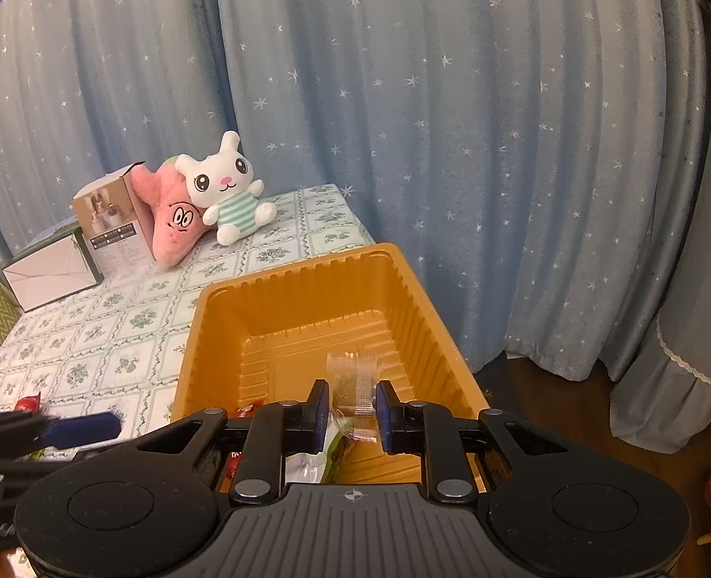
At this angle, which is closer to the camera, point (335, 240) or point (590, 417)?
point (335, 240)

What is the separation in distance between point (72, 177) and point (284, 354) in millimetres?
960

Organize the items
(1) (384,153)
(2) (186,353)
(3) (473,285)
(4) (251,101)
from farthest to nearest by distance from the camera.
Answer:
1. (3) (473,285)
2. (1) (384,153)
3. (4) (251,101)
4. (2) (186,353)

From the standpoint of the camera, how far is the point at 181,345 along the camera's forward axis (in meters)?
0.38

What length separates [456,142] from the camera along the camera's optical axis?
2.334ft

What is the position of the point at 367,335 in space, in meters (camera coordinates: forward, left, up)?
(0.350, -0.012, -0.047)

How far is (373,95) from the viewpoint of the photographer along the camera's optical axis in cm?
68.0

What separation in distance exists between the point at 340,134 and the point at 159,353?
60.2cm

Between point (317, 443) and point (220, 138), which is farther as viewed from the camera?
point (220, 138)

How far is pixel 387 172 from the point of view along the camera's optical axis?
79.2 cm

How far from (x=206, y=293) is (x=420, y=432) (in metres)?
0.31

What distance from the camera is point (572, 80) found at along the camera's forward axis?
1.942ft

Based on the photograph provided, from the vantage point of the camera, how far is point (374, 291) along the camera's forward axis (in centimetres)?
37.1

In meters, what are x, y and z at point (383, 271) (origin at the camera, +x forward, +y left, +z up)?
(0.360, -0.029, 0.018)

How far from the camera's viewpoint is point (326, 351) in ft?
1.12

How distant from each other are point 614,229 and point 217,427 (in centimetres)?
100.7

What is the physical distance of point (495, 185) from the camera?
0.78 meters

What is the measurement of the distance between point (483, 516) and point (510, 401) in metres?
1.18

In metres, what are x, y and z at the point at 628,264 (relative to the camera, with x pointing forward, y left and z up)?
(0.745, -0.767, 0.081)

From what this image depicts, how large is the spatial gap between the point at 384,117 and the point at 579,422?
1.12 m

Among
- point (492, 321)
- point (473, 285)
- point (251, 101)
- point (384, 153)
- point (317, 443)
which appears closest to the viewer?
point (317, 443)

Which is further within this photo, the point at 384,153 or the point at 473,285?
the point at 473,285

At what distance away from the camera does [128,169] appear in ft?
1.69
